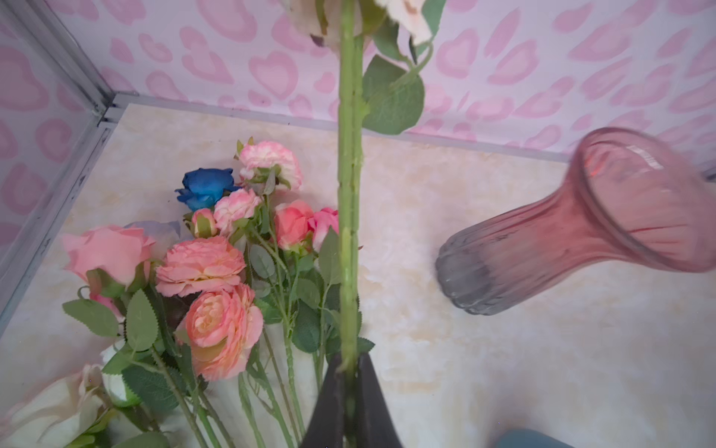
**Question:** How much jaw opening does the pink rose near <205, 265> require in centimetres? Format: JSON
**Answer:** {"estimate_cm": 4.6}

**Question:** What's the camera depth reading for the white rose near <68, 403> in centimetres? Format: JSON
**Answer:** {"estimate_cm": 20.7}

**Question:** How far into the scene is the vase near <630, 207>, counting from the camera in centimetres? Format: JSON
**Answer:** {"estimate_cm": 18.9}

